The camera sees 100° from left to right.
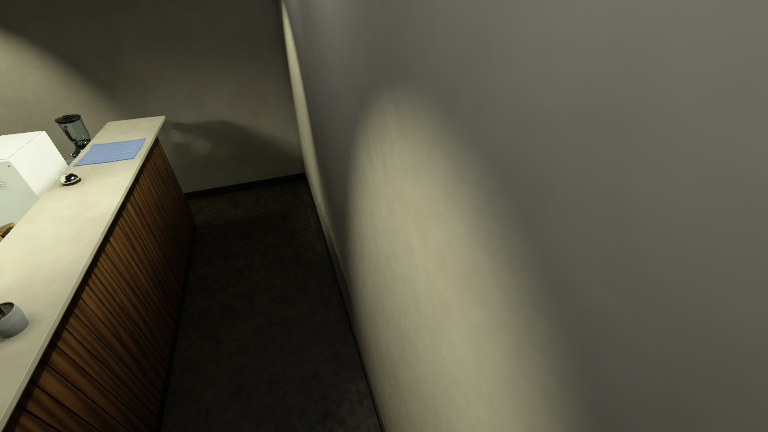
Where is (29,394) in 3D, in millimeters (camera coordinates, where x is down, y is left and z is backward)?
(594, 1180, -1077)

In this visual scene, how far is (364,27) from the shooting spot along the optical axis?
0.675m

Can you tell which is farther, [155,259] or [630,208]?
[155,259]

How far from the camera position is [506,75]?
306mm

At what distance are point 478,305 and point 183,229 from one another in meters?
3.048

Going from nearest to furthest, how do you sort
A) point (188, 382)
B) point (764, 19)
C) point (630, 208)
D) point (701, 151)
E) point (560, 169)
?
point (764, 19) < point (701, 151) < point (630, 208) < point (560, 169) < point (188, 382)

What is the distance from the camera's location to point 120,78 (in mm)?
2859

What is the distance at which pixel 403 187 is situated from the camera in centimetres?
64.9

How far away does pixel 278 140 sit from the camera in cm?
363.5

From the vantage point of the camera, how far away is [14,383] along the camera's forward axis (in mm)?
925

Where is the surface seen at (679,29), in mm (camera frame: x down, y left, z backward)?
(-100, -159, -174)

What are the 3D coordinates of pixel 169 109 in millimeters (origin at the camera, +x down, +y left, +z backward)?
(-1026, 2067, -3116)

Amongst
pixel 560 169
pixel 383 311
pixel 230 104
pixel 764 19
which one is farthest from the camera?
pixel 230 104

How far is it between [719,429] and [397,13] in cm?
57.4

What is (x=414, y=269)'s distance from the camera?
691mm

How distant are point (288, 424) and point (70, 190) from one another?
1.759m

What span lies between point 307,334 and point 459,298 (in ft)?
6.747

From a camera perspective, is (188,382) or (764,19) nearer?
(764,19)

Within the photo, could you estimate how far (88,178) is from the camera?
6.042 ft

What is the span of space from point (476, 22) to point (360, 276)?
4.008 feet

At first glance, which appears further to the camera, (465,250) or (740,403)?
(465,250)

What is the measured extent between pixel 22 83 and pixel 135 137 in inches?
54.52

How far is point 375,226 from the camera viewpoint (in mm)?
957
